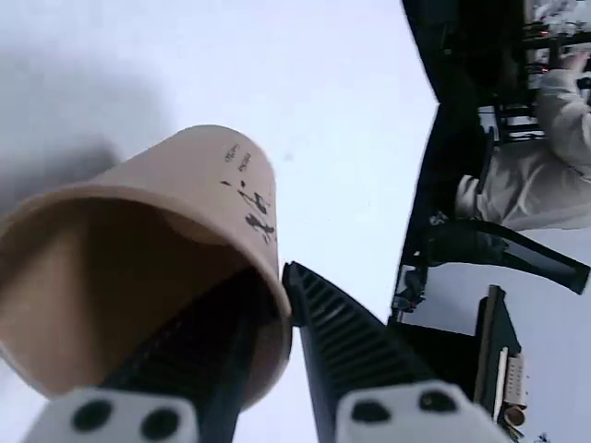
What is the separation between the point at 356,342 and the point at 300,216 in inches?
7.24

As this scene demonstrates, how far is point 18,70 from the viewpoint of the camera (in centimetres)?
13.7

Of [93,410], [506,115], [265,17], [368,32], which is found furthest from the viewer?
[506,115]

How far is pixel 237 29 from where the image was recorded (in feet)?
0.716

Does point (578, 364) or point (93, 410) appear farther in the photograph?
point (578, 364)

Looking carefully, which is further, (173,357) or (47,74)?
(47,74)

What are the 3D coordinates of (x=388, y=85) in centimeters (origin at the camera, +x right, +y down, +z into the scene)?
(7.8, -12.5, 38.2)

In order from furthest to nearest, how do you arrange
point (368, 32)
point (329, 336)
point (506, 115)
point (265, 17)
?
point (506, 115) → point (368, 32) → point (265, 17) → point (329, 336)

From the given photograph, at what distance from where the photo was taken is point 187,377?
8.8 cm

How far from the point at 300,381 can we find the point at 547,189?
4.643 ft

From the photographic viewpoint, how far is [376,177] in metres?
0.374

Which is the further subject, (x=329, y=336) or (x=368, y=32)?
(x=368, y=32)

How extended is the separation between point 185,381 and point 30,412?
0.103 metres

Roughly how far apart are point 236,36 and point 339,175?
0.133 metres

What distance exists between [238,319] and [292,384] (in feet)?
0.652

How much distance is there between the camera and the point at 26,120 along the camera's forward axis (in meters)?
0.140

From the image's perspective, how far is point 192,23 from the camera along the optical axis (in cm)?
19.4

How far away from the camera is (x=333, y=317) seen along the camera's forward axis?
10.7 cm

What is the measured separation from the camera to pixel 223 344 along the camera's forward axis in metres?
0.098

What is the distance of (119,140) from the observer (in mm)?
168

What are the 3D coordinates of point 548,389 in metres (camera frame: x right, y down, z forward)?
(1.061, 0.724, 1.808)

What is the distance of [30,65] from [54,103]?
14 millimetres

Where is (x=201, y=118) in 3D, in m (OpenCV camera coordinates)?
(-0.049, -0.050, 0.203)
